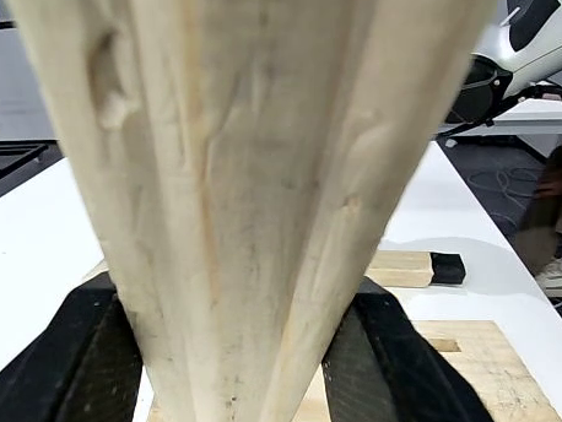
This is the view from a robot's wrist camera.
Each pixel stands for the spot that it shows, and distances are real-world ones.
The estimated distance from the spot at x=196, y=325 to the spot at x=493, y=378 is 27.6 cm.
The spot at x=169, y=221 appears at a camera distance of 5.2 cm.
In this photo, of the spot at x=476, y=334 and the spot at x=384, y=46, the more distant one is the spot at x=476, y=334.
The z-distance from the camera to the spot at x=511, y=399 is 25.3 cm.
Relative to the camera, the spot at x=52, y=324 sits at a depth of 5.9 cm.
In the comparison between the spot at x=493, y=378 and the spot at x=196, y=325, the closer to the camera is the spot at x=196, y=325.
Measured point to point, the spot at x=384, y=46 and the spot at x=511, y=399 are 29.0 cm apart.
